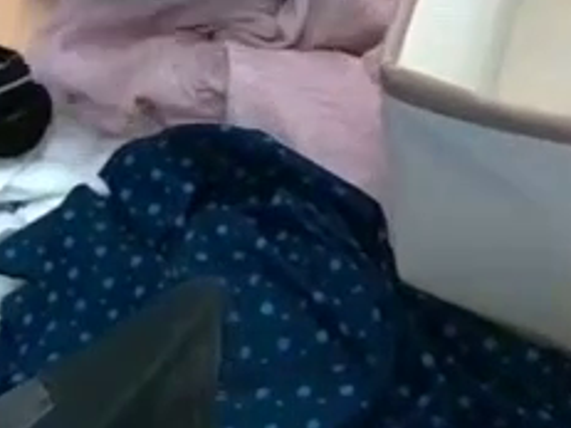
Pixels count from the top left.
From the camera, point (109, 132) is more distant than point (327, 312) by 0.15 meters.
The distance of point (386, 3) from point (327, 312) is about 0.19 meters.
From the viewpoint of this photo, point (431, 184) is 0.24 meters away.
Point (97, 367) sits 0.08 meters from the camera.
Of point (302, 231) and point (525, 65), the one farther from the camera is point (525, 65).
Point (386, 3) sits 0.41 meters from the camera.
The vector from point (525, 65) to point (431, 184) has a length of 0.22 meters.
